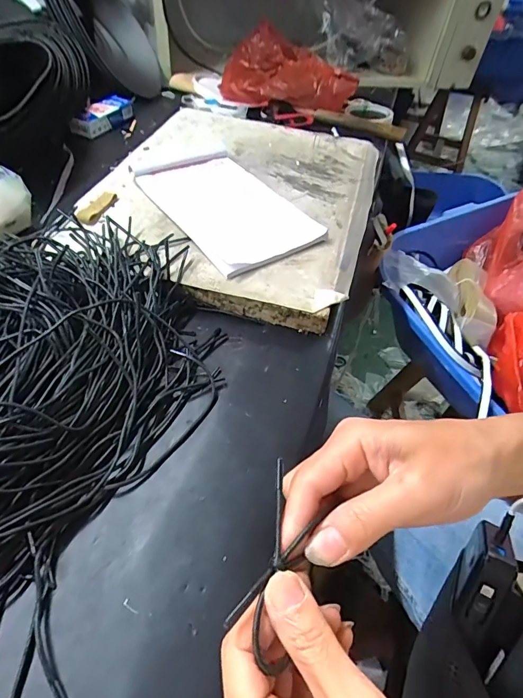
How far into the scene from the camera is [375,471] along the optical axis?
20.3cm

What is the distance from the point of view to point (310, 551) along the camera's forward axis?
0.191m

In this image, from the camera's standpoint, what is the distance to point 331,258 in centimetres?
42.4

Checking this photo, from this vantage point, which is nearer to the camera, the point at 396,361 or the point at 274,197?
the point at 274,197

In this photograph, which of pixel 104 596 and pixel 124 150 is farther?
pixel 124 150

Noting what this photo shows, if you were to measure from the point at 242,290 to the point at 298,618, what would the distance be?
26.9 centimetres

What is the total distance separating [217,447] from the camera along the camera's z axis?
0.301m

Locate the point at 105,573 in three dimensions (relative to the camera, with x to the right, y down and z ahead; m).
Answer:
(-0.093, 0.133, 0.245)

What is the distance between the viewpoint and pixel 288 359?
1.180ft

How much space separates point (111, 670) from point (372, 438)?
0.181 metres

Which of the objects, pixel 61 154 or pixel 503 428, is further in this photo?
pixel 61 154

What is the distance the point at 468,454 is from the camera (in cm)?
19.4

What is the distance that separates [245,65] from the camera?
0.820 m

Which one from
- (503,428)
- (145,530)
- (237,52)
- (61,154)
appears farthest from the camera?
(237,52)

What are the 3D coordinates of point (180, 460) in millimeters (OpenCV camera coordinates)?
(-58, 80, 296)

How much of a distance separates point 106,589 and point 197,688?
72 mm

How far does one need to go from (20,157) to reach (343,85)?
0.552 meters

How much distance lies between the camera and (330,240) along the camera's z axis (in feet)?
1.472

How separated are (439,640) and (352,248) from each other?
358 millimetres

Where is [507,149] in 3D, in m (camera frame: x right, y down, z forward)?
(1.372, -1.110, 2.301)

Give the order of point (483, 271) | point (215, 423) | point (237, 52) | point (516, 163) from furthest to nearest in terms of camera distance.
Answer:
point (516, 163)
point (237, 52)
point (483, 271)
point (215, 423)

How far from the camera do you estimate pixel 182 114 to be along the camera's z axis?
2.095ft

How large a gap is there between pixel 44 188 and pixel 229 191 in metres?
0.236
